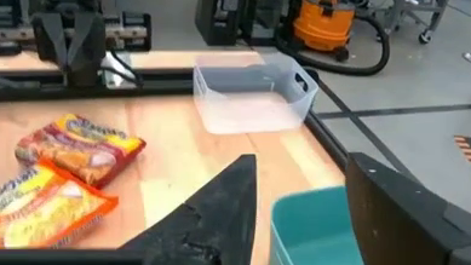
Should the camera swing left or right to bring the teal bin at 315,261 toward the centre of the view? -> right
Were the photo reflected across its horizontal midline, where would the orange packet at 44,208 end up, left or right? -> left
